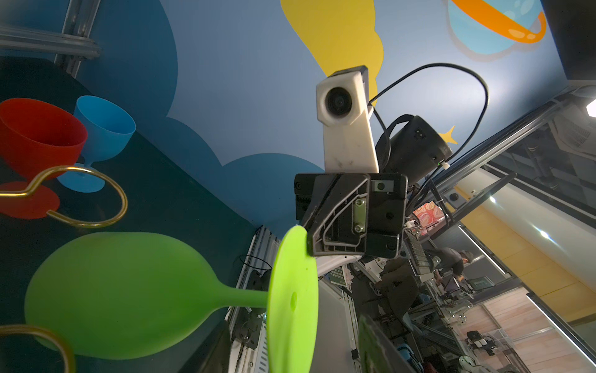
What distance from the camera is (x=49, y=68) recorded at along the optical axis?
0.536 metres

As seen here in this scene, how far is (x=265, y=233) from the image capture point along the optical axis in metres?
0.809

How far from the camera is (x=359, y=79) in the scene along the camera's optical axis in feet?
0.499

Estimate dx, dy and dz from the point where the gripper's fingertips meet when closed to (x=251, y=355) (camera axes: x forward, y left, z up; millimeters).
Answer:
(400, 98, -272)

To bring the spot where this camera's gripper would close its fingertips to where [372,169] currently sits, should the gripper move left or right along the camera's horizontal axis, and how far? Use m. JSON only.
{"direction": "right", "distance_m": 0.070}

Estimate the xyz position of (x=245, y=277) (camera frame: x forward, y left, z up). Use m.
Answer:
(0.620, 0.141, -0.193)

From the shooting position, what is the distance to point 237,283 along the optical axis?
58.6cm

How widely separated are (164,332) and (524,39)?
0.880 meters

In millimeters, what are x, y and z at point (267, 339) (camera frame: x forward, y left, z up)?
(77, 9, -45)

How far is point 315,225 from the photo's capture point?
139mm

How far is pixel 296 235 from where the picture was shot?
114mm

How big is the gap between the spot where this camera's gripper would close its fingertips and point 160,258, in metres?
0.093

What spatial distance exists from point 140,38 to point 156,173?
332 millimetres

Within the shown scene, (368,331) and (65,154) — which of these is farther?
(65,154)

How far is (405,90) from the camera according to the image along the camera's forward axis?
58.5 cm

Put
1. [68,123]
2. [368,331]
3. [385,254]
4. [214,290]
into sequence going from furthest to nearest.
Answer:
[68,123], [385,254], [214,290], [368,331]

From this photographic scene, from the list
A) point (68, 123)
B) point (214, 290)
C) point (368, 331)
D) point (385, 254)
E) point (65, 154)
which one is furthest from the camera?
point (68, 123)

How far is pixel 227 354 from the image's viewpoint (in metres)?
0.083

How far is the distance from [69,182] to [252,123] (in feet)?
1.446

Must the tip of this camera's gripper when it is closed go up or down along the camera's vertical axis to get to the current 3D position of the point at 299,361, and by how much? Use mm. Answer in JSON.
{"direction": "down", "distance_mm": 17}

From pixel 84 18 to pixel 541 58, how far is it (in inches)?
45.53

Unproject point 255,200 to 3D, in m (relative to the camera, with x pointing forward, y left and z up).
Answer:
(0.787, 0.145, 0.022)

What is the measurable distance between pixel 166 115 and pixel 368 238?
72.0 centimetres

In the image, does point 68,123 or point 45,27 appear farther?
point 45,27

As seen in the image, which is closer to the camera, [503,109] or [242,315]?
[242,315]

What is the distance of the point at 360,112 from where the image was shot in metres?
0.159

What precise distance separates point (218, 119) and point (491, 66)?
0.762 meters
